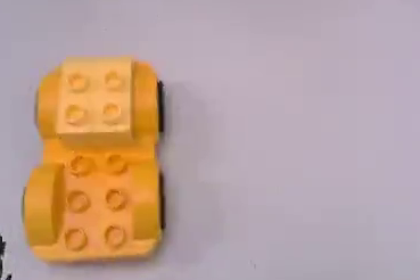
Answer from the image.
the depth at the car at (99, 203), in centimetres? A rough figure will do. 19 cm
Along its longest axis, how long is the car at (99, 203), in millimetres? 88 mm
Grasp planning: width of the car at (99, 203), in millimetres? 53 mm
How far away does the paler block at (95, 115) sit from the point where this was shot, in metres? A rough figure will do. 0.19 m
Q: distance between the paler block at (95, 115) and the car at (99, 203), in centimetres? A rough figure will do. 4 cm
